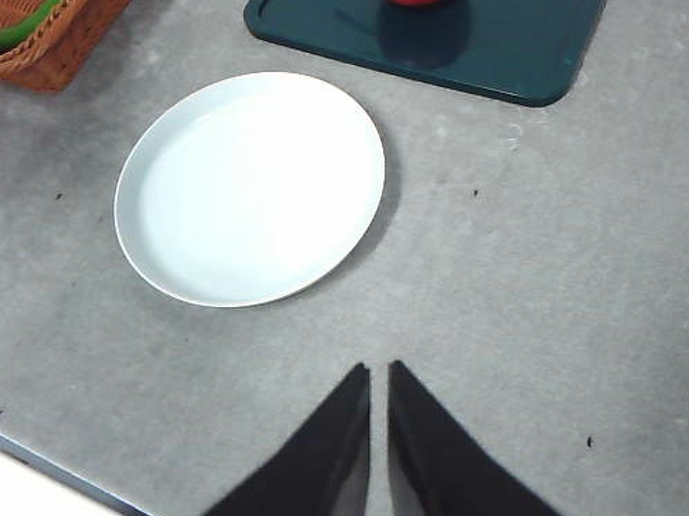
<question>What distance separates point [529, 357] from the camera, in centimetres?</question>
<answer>35.4cm</answer>
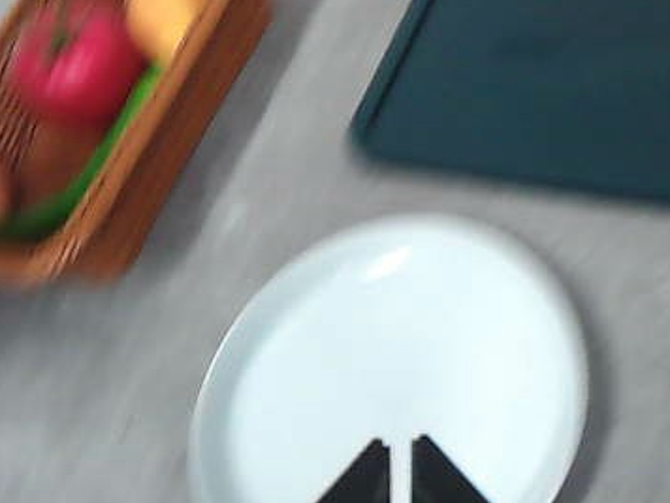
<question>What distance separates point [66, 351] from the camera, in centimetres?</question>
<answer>50.4cm</answer>
